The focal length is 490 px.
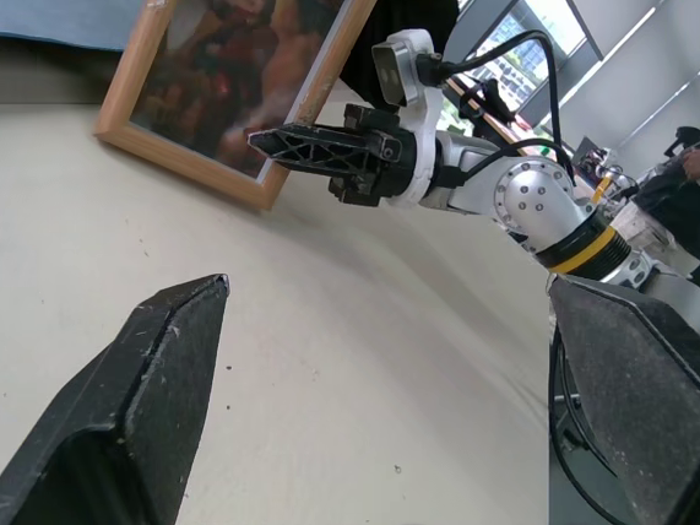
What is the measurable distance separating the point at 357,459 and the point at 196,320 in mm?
187

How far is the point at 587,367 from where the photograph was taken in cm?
9.0

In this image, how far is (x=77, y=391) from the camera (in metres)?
0.063

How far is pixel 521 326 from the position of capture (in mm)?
487

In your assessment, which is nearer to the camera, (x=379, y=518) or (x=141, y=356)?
(x=141, y=356)

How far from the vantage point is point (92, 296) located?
0.218 metres

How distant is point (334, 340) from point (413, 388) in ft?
0.203

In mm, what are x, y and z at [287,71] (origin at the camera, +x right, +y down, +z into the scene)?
(-42, -128, 324)

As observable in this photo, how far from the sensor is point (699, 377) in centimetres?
6.4

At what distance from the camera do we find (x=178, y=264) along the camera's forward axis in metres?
0.268

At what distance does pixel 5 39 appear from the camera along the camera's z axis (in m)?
0.313

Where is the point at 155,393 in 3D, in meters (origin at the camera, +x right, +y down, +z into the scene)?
(-0.027, 0.018, 0.067)

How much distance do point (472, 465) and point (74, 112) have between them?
0.335m

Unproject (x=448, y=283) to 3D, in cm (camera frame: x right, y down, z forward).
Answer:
(9.2, 2.0, 45.6)

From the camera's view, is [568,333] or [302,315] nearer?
[568,333]

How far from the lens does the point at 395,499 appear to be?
0.787 ft

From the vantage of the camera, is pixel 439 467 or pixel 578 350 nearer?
pixel 578 350

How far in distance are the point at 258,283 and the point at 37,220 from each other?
120mm

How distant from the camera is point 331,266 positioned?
0.357m

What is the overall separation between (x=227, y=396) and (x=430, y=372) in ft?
0.519

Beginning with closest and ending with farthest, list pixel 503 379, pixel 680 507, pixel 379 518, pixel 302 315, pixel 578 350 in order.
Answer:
pixel 680 507 < pixel 578 350 < pixel 379 518 < pixel 302 315 < pixel 503 379

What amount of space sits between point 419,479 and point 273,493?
0.091m

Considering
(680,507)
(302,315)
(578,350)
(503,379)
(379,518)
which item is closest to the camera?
(680,507)
